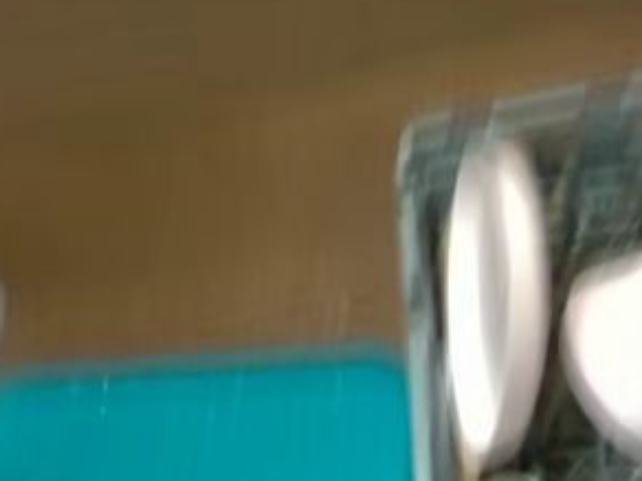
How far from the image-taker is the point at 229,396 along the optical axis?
563 millimetres

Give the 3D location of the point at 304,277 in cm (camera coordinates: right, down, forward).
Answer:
(-1.4, 3.2, 61.1)

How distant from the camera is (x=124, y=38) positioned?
73.8 cm

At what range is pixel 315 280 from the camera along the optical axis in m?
0.61

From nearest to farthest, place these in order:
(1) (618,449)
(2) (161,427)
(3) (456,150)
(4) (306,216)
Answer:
(1) (618,449) < (3) (456,150) < (2) (161,427) < (4) (306,216)

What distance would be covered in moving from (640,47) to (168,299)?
18.94 inches

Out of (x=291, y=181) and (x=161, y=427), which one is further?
(x=291, y=181)

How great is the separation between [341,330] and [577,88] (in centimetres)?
25.2

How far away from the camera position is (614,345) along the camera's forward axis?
1.245 feet

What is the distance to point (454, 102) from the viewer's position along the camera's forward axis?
0.67 metres

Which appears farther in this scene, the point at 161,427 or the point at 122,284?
the point at 122,284

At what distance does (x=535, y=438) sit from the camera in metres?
0.46

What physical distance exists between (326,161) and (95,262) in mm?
248

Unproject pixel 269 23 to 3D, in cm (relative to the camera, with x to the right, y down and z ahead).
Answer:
(-5.1, -21.4, 70.7)

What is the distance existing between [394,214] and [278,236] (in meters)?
0.11

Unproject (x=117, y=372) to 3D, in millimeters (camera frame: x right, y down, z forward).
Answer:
(-175, 114, 614)

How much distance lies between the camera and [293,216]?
655 mm

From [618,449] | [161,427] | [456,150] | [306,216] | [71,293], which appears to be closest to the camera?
[618,449]

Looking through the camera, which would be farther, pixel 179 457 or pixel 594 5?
pixel 594 5

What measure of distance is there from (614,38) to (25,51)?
0.59 meters

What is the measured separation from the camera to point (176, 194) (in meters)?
0.72

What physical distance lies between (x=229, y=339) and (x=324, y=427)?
0.12 m

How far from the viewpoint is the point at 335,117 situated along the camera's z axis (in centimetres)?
71.1
